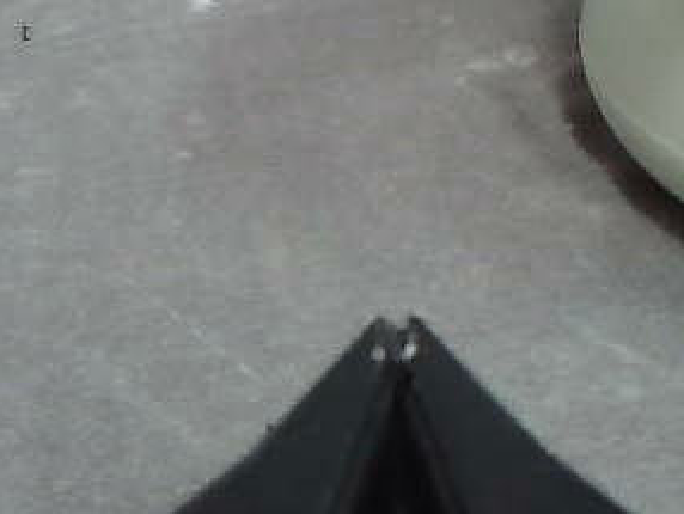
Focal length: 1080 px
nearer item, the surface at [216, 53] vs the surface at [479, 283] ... surface at [479, 283]
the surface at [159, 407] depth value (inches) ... 11.4
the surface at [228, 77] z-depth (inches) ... 16.9
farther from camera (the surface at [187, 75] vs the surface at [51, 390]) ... surface at [187, 75]
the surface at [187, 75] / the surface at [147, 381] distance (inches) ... 6.7
